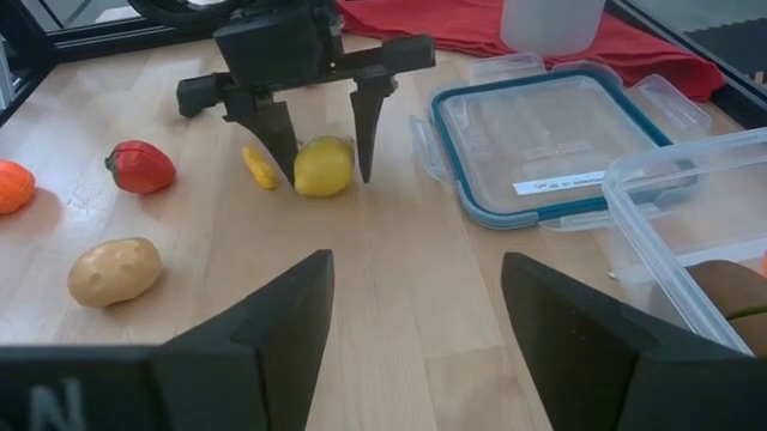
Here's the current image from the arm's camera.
How much approach distance remains between the fingertips and the round yellow toy lemon at x=324, y=167, in centimetres? Just the number. 18.6
Before grasping the round yellow toy lemon at x=324, y=167, should you move the gripper right? Answer yes or no. no
